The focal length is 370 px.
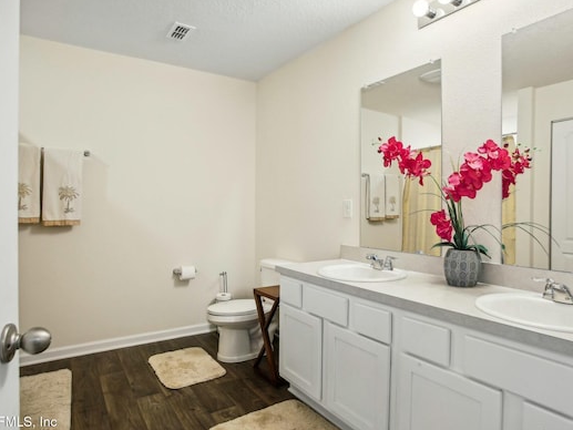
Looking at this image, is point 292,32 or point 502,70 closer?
point 502,70

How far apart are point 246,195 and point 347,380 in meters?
2.29

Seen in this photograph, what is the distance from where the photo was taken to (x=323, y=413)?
80.2 inches

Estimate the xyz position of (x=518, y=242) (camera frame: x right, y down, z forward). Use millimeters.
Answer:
(1056, 123, 1659)

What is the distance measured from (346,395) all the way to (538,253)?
1089 mm

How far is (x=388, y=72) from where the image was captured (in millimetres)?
2262

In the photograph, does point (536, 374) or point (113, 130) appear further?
point (113, 130)

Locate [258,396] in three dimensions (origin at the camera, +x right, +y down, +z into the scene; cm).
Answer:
(-17, 112, 228)

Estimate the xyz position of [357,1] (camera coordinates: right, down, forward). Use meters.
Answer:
(0.44, -1.31, 2.21)

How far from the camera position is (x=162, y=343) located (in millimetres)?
3181

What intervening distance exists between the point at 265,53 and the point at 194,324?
8.12 ft

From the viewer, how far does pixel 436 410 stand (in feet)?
4.50

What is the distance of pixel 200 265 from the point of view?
3.44m

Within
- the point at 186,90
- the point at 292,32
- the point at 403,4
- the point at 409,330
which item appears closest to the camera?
the point at 409,330

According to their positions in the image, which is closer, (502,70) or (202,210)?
(502,70)

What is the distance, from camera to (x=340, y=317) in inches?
71.7

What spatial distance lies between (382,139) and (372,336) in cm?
125

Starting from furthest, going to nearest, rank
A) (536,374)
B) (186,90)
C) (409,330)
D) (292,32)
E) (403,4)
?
(186,90)
(292,32)
(403,4)
(409,330)
(536,374)

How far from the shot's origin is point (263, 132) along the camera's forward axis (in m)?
3.60

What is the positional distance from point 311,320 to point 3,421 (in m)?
1.51

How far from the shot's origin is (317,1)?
2.21 m

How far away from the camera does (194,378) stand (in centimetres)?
251

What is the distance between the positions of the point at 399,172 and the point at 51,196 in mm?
2490
